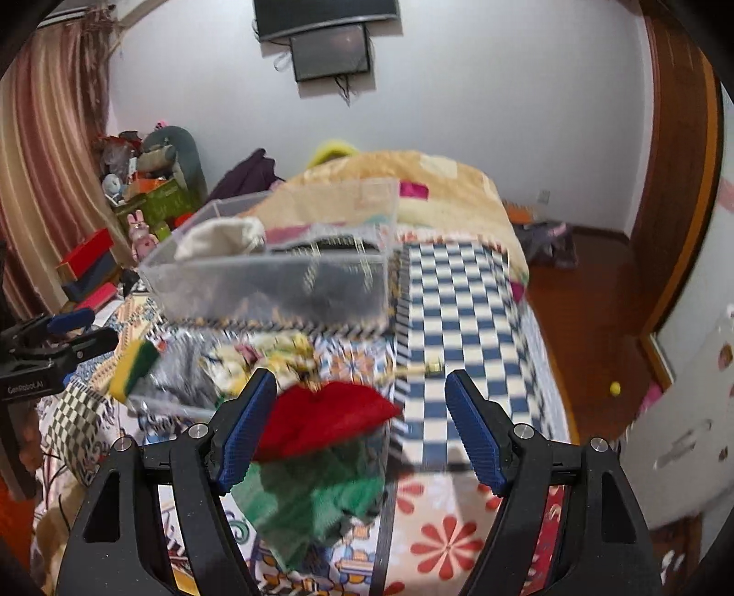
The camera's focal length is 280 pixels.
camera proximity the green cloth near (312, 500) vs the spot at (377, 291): green cloth near (312, 500)
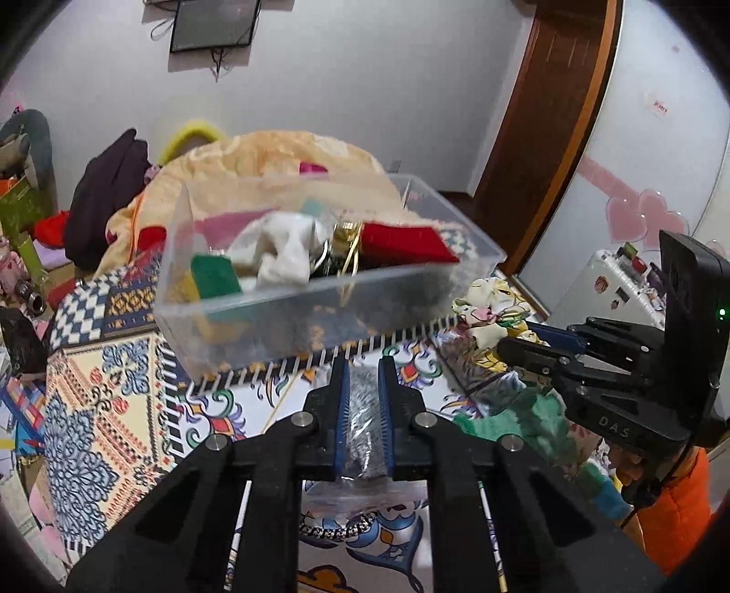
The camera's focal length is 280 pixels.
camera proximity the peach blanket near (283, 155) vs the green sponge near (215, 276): green sponge
